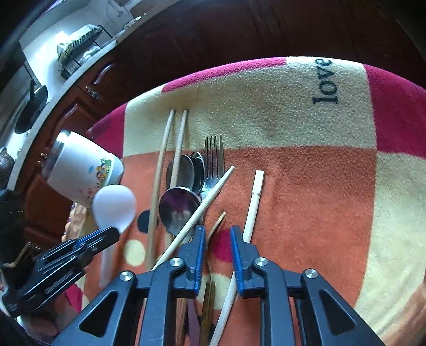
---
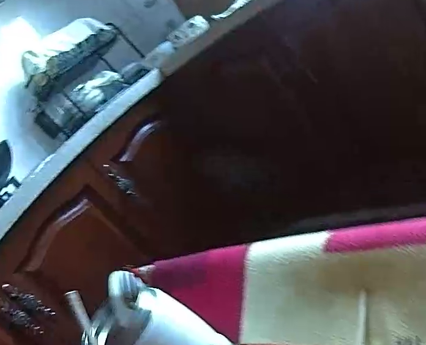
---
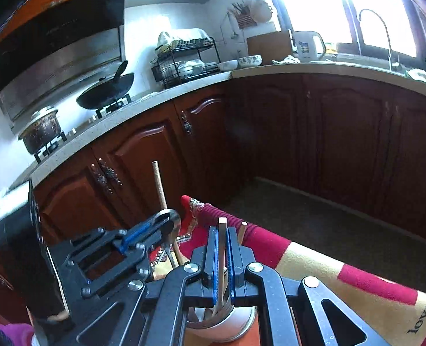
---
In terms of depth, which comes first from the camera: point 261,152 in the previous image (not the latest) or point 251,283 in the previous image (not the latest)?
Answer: point 251,283 in the previous image (not the latest)
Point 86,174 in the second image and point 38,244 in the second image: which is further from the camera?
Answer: point 86,174 in the second image
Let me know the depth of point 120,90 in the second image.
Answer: 1493 mm
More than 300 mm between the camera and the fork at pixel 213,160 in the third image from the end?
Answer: no
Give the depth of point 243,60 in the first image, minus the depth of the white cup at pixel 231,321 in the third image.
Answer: 498 mm
